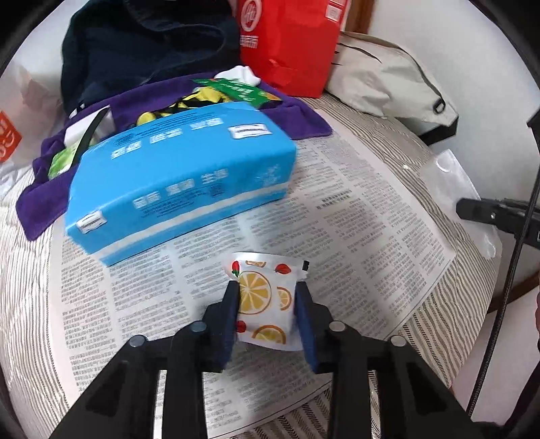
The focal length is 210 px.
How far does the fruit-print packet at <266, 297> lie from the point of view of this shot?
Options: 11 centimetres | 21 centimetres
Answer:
11 centimetres
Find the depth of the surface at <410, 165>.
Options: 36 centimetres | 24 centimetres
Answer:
24 centimetres
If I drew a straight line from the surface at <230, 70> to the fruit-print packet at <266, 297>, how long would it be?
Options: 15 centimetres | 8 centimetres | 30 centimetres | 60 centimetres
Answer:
30 centimetres
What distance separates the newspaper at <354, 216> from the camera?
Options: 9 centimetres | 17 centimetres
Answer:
17 centimetres
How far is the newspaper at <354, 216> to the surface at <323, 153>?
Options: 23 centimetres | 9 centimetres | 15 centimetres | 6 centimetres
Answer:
9 centimetres
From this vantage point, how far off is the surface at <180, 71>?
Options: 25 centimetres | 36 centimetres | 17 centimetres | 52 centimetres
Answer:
25 centimetres
